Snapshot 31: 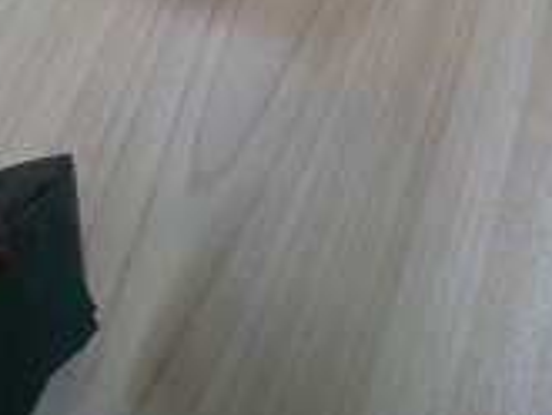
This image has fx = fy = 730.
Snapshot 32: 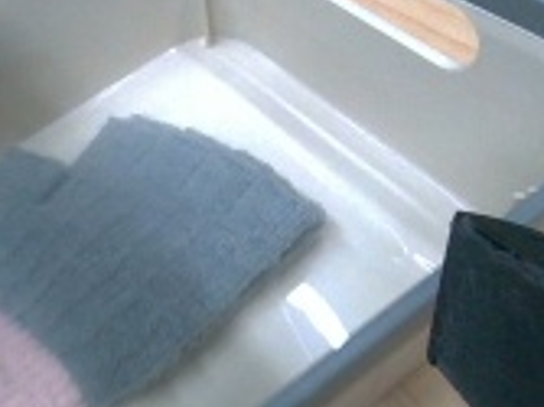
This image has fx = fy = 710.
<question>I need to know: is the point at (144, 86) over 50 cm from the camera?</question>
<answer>No.</answer>
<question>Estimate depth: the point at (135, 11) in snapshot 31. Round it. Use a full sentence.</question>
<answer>Along the camera's viewing axis, the point at (135, 11) in snapshot 31 is 14 cm out.</answer>
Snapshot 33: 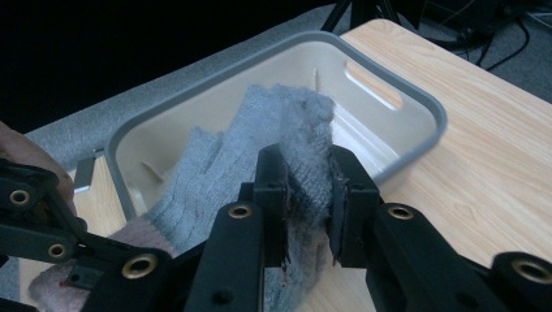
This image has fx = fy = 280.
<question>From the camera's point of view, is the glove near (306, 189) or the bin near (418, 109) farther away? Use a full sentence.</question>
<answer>Between the bin near (418, 109) and the glove near (306, 189), the one lying at greater depth is the bin.</answer>
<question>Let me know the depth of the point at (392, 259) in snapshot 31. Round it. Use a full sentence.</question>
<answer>The photo places the point at (392, 259) in snapshot 31 at a depth of 11 cm.</answer>
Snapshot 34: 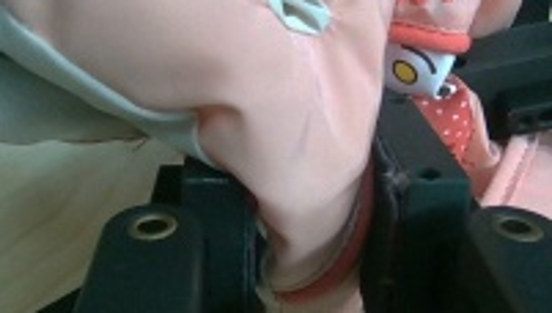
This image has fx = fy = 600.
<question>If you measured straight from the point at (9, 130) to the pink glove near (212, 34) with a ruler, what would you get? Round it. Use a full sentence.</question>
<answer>From the point at (9, 130) to the pink glove near (212, 34) it is 4 cm.</answer>
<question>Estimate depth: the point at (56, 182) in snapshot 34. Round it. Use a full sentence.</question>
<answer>Relative to the camera, the point at (56, 182) in snapshot 34 sits at a depth of 20 cm.</answer>
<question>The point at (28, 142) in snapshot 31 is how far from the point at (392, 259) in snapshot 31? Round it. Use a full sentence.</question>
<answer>distance from the point at (392, 259) in snapshot 31 to the point at (28, 142) in snapshot 31 is roughly 7 cm</answer>
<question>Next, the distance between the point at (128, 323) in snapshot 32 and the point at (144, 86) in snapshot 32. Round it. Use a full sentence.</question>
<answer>The distance of the point at (128, 323) in snapshot 32 from the point at (144, 86) in snapshot 32 is about 13 cm.</answer>
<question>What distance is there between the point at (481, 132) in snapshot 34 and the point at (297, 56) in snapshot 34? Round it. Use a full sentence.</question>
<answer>In the real scene, the point at (481, 132) in snapshot 34 and the point at (297, 56) in snapshot 34 are separated by 4 cm, point to point.</answer>
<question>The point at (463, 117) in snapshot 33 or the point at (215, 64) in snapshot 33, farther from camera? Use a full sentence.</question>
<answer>In terms of distance to the camera, between the point at (463, 117) in snapshot 33 and the point at (215, 64) in snapshot 33 the larger belongs to the point at (215, 64) in snapshot 33.</answer>
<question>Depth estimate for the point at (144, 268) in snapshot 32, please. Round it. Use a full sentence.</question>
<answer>Seen from the camera, the point at (144, 268) in snapshot 32 lies at a depth of 23 cm.</answer>
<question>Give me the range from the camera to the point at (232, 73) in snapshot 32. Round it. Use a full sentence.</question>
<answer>The camera is separated from the point at (232, 73) in snapshot 32 by 31 cm.</answer>
